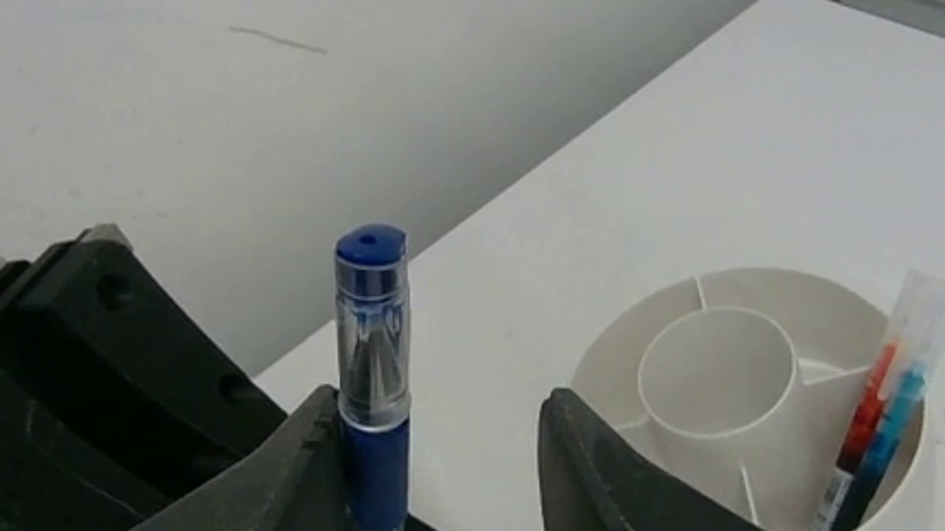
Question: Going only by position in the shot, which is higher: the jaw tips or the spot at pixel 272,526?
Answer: The jaw tips are higher in the shot.

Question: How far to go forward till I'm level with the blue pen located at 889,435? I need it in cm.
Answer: Something like 8.7 centimetres.

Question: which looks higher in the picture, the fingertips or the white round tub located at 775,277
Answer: The white round tub located at 775,277 is higher in the picture.

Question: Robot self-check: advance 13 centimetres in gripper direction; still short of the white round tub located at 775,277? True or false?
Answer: true

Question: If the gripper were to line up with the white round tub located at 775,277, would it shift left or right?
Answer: I'm going with right.

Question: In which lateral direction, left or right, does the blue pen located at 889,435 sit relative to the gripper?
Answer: The blue pen located at 889,435? right.

